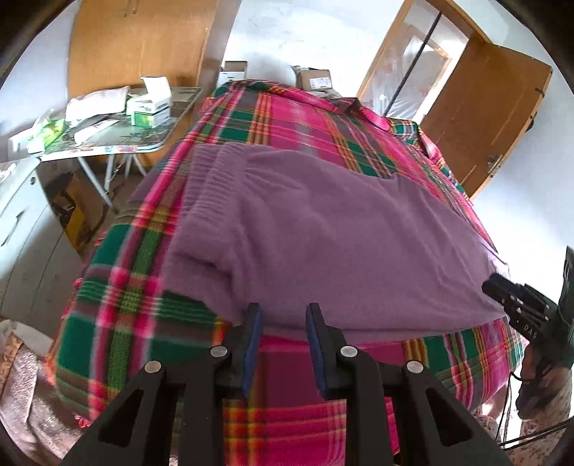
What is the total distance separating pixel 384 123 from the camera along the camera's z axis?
1.806ft

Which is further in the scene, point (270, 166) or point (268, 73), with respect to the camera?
point (268, 73)

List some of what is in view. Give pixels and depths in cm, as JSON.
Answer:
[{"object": "purple sweater", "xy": [323, 229], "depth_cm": 16.9}, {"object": "plaid blanket", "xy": [287, 122], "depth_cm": 33.4}]

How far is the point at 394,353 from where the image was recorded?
0.472ft

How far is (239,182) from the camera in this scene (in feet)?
0.535

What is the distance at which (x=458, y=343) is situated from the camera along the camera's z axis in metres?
0.167

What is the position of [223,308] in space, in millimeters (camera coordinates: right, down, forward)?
(-35, 33, 121)

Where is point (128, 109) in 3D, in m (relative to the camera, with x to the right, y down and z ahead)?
(-0.465, -0.421, 0.424)

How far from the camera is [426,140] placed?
1.883 feet

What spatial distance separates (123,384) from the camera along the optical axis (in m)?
0.081

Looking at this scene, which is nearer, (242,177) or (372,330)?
(372,330)

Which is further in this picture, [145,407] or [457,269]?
[457,269]

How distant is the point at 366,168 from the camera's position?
1.052ft

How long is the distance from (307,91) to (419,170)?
103.8 centimetres

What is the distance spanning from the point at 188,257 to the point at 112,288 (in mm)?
59

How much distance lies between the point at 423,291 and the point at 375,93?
6.470ft

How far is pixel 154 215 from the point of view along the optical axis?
5.90 inches

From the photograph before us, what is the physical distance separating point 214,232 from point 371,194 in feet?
0.598
